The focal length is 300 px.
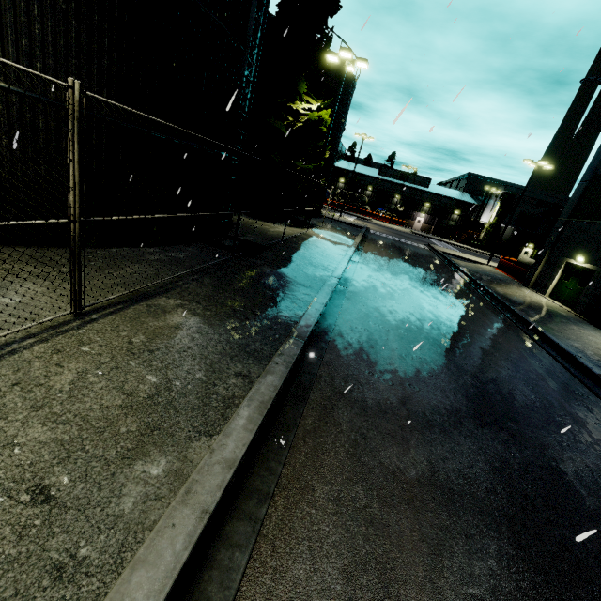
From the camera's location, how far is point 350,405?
15.1ft

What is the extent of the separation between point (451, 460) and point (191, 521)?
3.40 meters

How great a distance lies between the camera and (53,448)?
2.88m

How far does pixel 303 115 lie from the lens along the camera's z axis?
19.9m

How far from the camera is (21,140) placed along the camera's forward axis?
19.0 feet

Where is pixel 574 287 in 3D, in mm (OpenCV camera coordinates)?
(16468, -763, 18078)

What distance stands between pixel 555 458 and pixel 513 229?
192 ft

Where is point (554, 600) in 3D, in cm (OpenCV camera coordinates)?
(234, 276, 276)

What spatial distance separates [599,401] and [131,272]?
11.2 metres

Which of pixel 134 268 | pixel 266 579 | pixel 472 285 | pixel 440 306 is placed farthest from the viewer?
pixel 472 285

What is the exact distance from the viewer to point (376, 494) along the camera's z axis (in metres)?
3.29

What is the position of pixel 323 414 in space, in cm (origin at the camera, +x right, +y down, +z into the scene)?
(33, 161, 425)

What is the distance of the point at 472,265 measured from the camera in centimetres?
2855

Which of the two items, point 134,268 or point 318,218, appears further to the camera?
point 318,218

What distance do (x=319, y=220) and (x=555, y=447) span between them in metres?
25.9

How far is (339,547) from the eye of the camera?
271 centimetres

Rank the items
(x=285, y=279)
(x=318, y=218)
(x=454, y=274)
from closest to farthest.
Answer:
(x=285, y=279) < (x=454, y=274) < (x=318, y=218)

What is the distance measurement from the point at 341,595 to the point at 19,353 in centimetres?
432

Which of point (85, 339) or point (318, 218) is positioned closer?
point (85, 339)

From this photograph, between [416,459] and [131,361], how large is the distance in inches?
160

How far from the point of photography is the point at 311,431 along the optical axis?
389cm

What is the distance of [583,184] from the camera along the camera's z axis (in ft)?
65.0

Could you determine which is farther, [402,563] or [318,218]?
[318,218]
